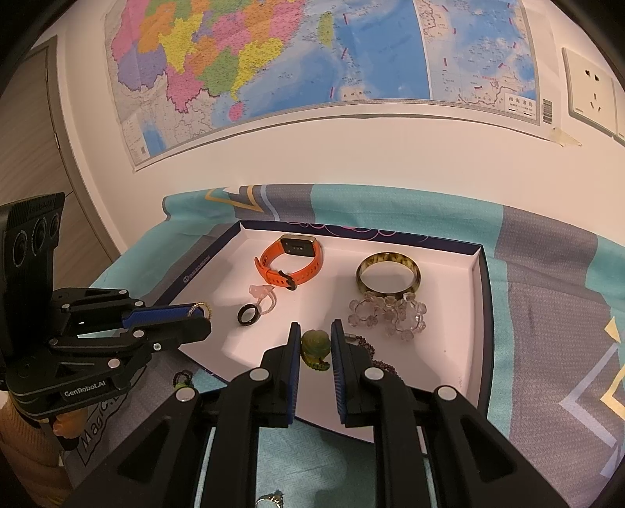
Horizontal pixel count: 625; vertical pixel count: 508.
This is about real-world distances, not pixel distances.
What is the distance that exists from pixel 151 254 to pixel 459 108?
517 millimetres

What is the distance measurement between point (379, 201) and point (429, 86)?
0.158m

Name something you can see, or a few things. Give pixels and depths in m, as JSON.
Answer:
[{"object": "green carved pendant", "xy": [317, 348], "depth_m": 0.117}]

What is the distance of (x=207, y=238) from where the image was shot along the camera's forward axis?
0.355 meters

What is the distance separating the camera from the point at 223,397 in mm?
66

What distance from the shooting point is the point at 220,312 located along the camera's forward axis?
9.05 inches

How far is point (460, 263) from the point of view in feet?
0.682

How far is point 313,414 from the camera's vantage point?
14.2 centimetres

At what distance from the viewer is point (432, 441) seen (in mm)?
56

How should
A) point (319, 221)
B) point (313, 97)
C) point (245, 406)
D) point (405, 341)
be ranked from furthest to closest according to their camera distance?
point (319, 221), point (313, 97), point (405, 341), point (245, 406)

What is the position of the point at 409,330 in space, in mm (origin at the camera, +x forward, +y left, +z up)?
(173, -74, -47)

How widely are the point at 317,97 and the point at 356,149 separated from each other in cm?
8.5

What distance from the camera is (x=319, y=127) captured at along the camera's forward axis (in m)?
0.272

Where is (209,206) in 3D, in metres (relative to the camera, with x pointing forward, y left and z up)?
(0.437, 0.211, 0.129)

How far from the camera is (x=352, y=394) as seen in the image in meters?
0.072

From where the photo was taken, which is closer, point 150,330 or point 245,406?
point 245,406

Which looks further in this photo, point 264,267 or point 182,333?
point 264,267

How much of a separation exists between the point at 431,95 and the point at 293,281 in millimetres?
252
